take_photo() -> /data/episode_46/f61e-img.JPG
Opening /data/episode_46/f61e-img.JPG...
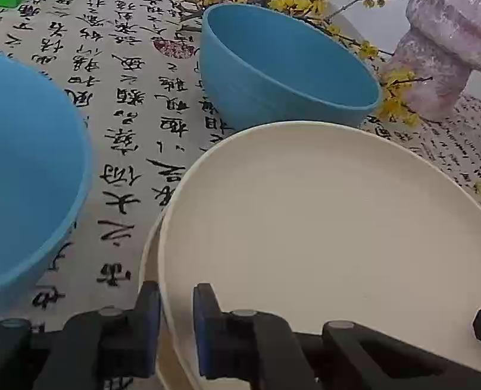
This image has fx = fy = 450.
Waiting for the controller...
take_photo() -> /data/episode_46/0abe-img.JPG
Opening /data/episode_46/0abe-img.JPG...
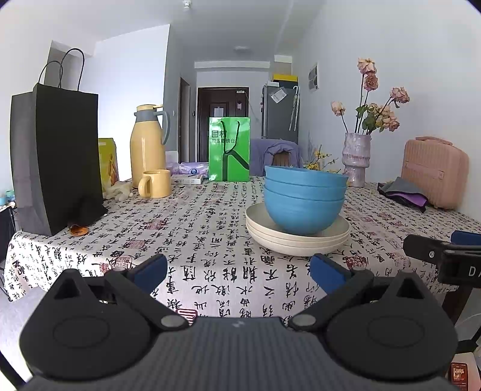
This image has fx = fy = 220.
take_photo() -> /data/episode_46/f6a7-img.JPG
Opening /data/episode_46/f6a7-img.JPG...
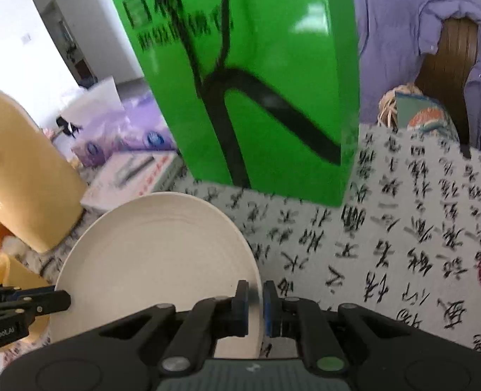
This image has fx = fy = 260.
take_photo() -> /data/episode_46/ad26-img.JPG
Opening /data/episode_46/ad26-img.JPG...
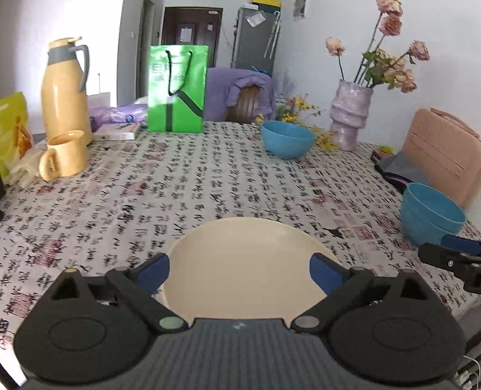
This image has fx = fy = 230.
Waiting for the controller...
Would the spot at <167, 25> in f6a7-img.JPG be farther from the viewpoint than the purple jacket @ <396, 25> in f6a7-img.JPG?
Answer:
no
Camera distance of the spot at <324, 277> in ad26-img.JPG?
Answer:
~12 cm
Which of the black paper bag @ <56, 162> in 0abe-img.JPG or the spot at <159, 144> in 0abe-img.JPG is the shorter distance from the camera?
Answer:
the black paper bag @ <56, 162> in 0abe-img.JPG
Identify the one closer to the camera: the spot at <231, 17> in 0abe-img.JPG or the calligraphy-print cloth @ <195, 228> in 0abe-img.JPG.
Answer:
the calligraphy-print cloth @ <195, 228> in 0abe-img.JPG
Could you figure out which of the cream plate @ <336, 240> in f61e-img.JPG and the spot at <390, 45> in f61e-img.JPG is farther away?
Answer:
the spot at <390, 45> in f61e-img.JPG
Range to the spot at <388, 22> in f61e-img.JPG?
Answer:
~115 cm
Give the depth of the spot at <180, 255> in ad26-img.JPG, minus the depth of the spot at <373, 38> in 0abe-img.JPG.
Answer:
-79 cm
